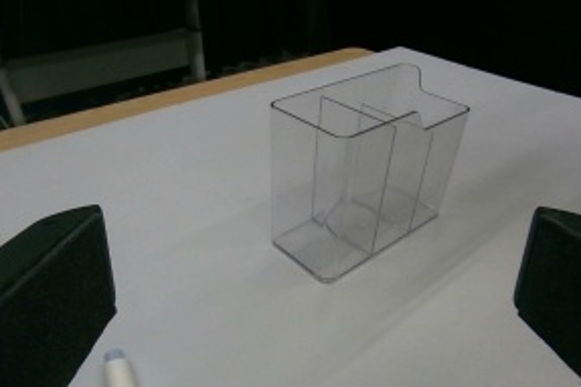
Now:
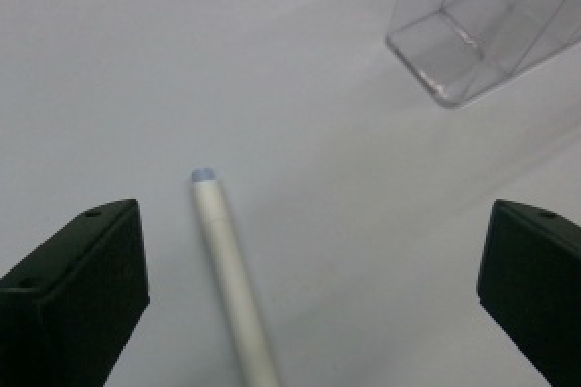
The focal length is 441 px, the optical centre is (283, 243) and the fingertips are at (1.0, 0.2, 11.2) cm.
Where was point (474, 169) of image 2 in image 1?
[355, 325]
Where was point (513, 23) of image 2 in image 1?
[368, 221]
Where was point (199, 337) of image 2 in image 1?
out of view
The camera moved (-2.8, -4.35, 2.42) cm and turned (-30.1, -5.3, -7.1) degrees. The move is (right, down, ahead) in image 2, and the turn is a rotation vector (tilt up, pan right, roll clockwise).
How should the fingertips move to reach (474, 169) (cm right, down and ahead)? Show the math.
Match in image 1: (355, 325)
Lens distortion: small
Corrected for the turn = (355, 325) rotated by (30.1, 5.3, 7.1) degrees = (406, 98)
Parallax in y = 98 − 169 = -71 px
Pixels from centre = 98 − 243 = -145 px
Depth = (focal length × move down − pixels from centre × move ahead) ÷ parallax = (441 × (-4.35) − (-145) × 2.42) ÷ (-71) = (-1918.35 − (-350.9)) ÷ (-71) = -1567.45 ÷ (-71) = 22.1 cm
Right of the camera = (x − centre x) × depth ÷ focal length = (474 − 283) × 22.1 ÷ 441 = 9.6 cm
Down from the camera = (y − centre y) × depth ÷ focal length = (169 − 243) × 22.1 ÷ 441 = -3.7 cm
From the fingertips = (right, down, depth) − fingertips = (9.6, -3.7, 22.1) − (1.0, 0.2, 11.2) = (8.6, -3.9, 10.9) cm
Would the fingertips close on that exact spot? no
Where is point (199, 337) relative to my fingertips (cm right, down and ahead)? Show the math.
Match in image 1: out of view, so can't triangulate
Estimated depth ≈ 19.2 cm
Right of the camera = (x − centre x) × depth ÷ focal length = (199 − 283) × 19.2 ÷ 441 = -3.7 cm
Down from the camera = (y − centre y) × depth ÷ focal length = (337 − 243) × 19.2 ÷ 441 = 4.1 cm
From the fingertips = (right, down, depth) − fingertips = (-3.7, 4.1, 19.2) − (1.0, 0.2, 11.2) = (-4.7, 3.9, 8.0) cm
Would the fingertips close on that exact spot? no
